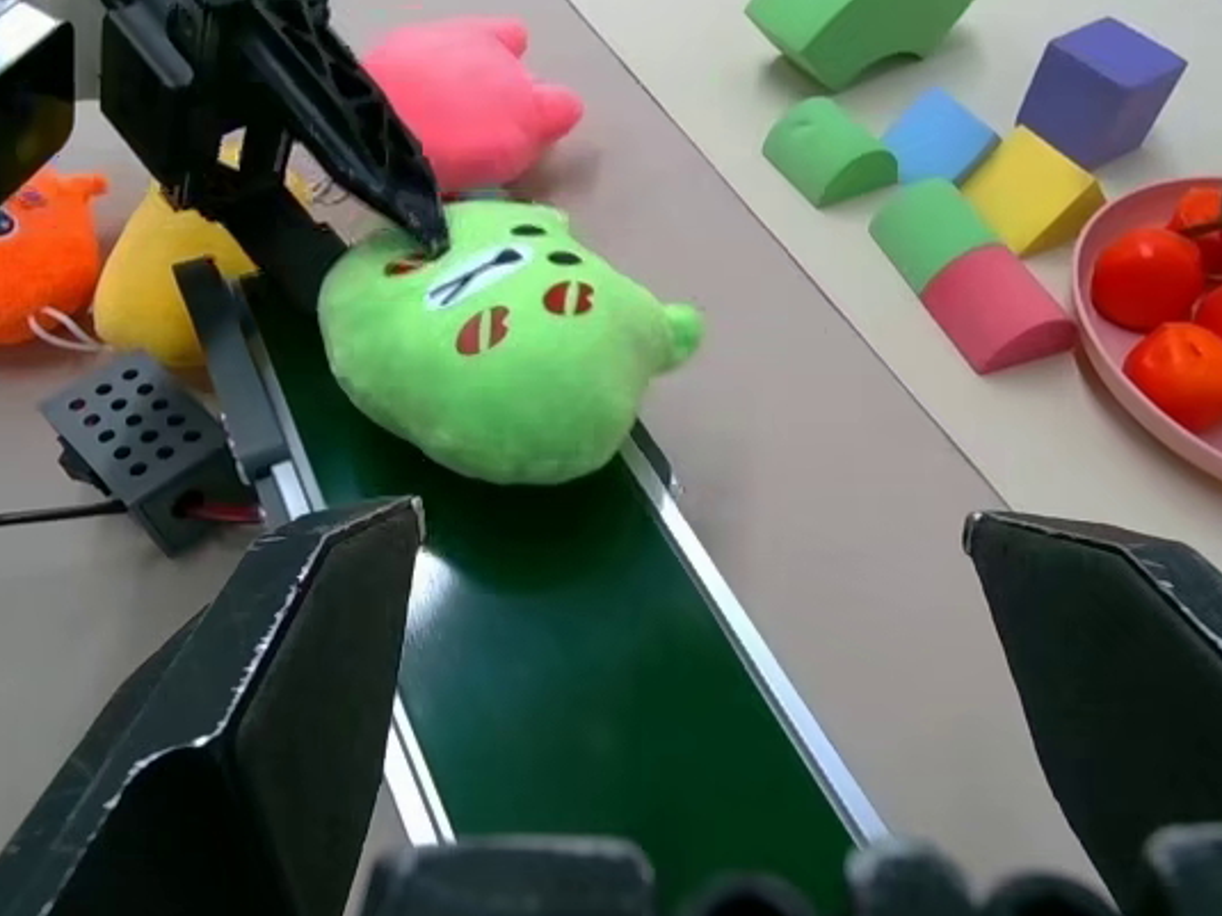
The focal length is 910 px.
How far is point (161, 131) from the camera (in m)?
0.25
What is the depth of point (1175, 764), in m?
0.07
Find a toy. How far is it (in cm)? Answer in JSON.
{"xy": [517, 348], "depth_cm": 23.4}
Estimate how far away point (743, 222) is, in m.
0.44
